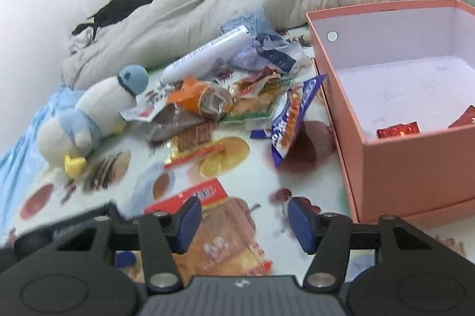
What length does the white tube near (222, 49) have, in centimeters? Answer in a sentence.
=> Lengthwise, the white tube near (222, 49) comes in at around 21.6 centimeters.
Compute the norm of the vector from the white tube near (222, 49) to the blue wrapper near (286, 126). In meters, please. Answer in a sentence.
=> Taking depth into account, the white tube near (222, 49) and the blue wrapper near (286, 126) are 0.308 meters apart.
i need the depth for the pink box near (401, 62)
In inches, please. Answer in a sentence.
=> The pink box near (401, 62) is at a depth of 16.7 inches.
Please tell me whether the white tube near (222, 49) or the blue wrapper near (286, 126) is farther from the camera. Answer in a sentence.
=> Comparing the white tube near (222, 49) with the blue wrapper near (286, 126), the object at greater depth is the white tube.
